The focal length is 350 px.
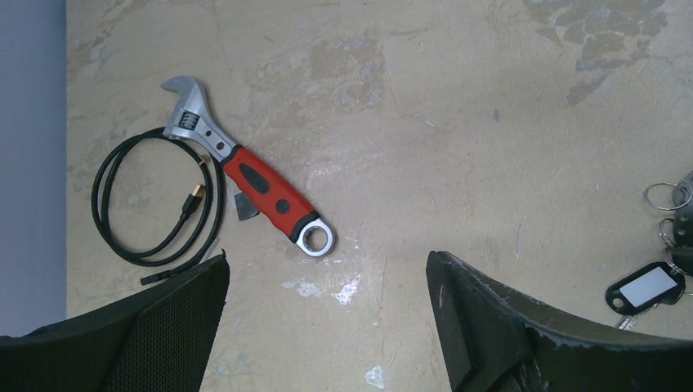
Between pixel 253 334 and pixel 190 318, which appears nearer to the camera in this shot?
pixel 190 318

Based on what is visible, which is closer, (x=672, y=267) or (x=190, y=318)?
(x=190, y=318)

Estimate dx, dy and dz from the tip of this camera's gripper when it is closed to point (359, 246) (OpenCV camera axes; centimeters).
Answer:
(1.5, 1.6, 15.4)

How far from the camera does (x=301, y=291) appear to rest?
311 mm

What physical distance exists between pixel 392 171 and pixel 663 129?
0.655 ft

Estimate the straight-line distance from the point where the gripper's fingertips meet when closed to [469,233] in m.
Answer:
0.166

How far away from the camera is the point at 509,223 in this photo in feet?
0.892

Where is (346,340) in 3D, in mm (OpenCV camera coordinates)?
(-4, 118, 294)

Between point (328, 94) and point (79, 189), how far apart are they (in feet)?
1.048

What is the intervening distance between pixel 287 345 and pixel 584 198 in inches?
10.57

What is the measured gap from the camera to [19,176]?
39.3 cm

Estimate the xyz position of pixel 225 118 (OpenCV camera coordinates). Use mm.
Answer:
(-130, -84, 362)

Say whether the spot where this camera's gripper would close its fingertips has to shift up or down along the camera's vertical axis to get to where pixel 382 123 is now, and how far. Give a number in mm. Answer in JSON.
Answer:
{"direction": "up", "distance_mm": 91}

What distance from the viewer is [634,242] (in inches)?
9.72

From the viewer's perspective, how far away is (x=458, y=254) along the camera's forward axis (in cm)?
27.9

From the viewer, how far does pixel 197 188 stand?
1.136 ft

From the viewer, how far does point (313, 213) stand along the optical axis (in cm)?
30.7

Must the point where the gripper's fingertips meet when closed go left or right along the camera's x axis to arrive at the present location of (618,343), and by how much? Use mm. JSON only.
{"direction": "right", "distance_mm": 45}

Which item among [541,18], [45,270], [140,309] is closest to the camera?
[140,309]

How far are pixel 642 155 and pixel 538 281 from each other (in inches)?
4.66

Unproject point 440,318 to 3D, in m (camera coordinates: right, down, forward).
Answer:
(0.033, 0.045, 0.132)

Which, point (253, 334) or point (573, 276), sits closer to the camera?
point (573, 276)

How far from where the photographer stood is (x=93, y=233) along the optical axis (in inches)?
15.38

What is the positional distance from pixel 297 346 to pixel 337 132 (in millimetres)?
194

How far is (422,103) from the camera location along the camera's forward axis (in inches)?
12.03

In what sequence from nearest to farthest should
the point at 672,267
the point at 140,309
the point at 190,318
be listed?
the point at 140,309 < the point at 190,318 < the point at 672,267

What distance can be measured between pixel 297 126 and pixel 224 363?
23.1 centimetres
